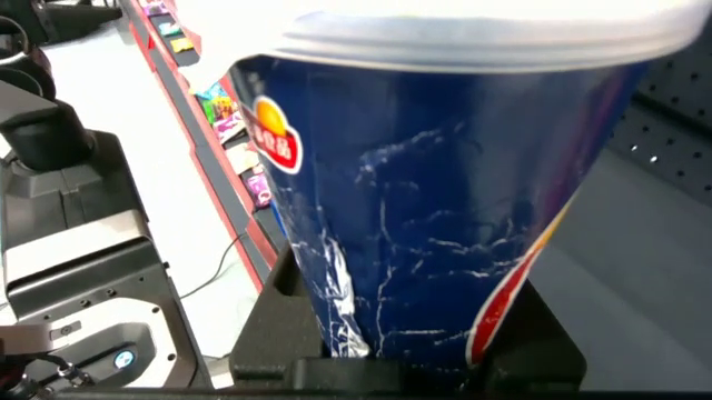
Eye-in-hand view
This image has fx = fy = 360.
By my estimate, point (672, 91) is 13.6 inches from the camera.
Measured from the camera, point (702, 250) is 12.6 inches away.
Looking at point (67, 139) and point (218, 347), the camera sits closer to point (67, 139).
Between point (549, 267) and point (603, 365), the nearer to the camera turns out to be point (603, 365).
Looking through the camera, point (650, 250) is about 12.5 inches away.
Measured in 3D, the distance from point (650, 250) to point (67, 139) is 24.9 inches.
